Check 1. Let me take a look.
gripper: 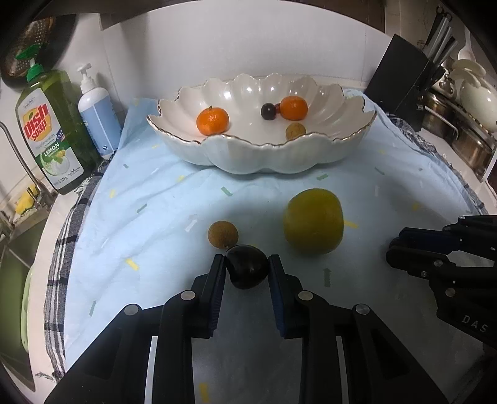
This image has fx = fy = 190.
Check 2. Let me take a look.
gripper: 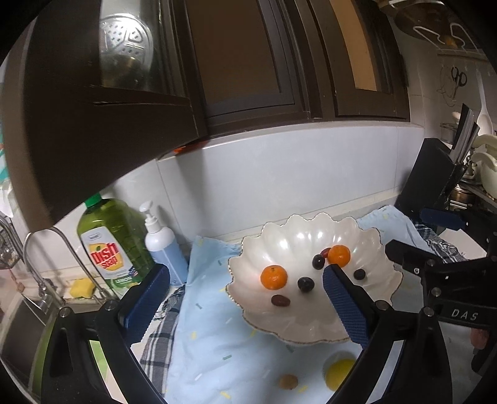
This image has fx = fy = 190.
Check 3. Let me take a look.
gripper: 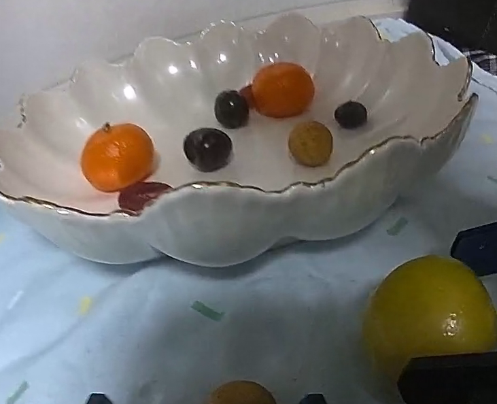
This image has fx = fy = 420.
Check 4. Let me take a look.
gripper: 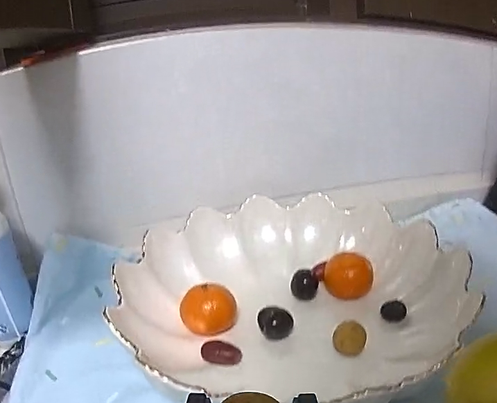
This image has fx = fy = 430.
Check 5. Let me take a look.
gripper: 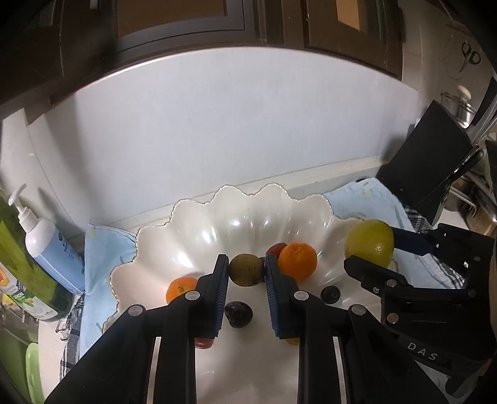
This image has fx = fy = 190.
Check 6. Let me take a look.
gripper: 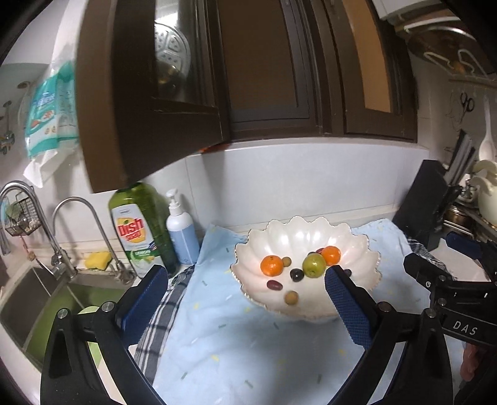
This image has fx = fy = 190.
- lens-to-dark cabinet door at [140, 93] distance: 0.128m.
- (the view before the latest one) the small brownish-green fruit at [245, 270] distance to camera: 0.110m.
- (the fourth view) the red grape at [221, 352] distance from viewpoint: 0.302m.
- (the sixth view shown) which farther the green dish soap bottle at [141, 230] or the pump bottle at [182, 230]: The pump bottle.
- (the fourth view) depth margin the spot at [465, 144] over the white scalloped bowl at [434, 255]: 0.189m.
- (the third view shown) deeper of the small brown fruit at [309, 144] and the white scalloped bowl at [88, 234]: The small brown fruit.
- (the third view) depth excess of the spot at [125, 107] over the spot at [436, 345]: 0.214m.
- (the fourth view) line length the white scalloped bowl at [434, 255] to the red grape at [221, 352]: 0.199m.
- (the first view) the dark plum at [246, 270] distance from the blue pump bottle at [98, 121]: 0.317m.
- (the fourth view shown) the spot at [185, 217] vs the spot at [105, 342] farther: The spot at [185, 217].
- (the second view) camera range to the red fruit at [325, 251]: 0.345m.
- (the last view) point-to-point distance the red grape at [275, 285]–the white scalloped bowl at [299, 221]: 0.180m.
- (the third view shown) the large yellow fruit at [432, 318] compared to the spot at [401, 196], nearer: The large yellow fruit at [432, 318].
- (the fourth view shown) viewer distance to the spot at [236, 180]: 0.451m.
